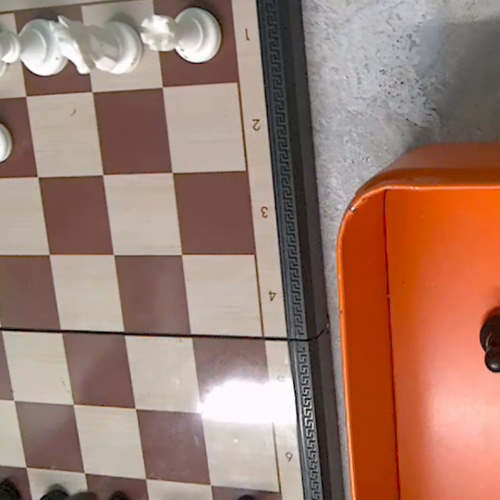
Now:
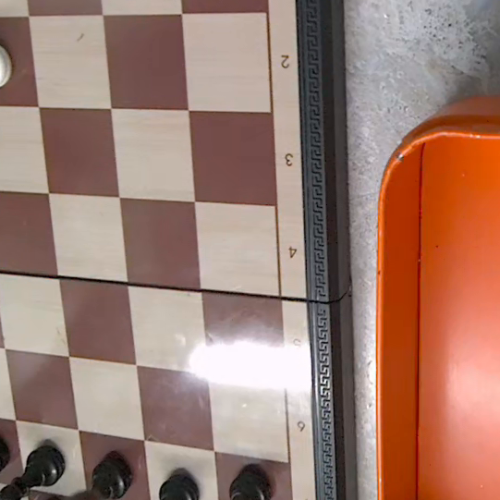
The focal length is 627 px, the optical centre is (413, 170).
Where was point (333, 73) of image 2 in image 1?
[299, 132]
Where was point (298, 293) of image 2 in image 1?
[280, 333]
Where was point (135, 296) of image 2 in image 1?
[131, 344]
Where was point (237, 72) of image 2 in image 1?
[214, 136]
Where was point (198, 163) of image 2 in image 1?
[183, 219]
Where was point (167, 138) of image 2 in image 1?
[154, 198]
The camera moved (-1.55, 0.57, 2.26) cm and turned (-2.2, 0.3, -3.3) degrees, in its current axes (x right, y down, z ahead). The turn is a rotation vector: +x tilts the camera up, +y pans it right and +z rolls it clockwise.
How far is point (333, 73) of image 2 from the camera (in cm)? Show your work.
Match in image 1: (299, 132)
Lens distortion: small, but non-square pixels can throw off triangulation
Estimated depth ≈ 20.9 cm
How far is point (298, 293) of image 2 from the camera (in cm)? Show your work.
Match in image 1: (280, 333)
Lens distortion: small, but non-square pixels can throw off triangulation
Estimated depth ≈ 22.2 cm
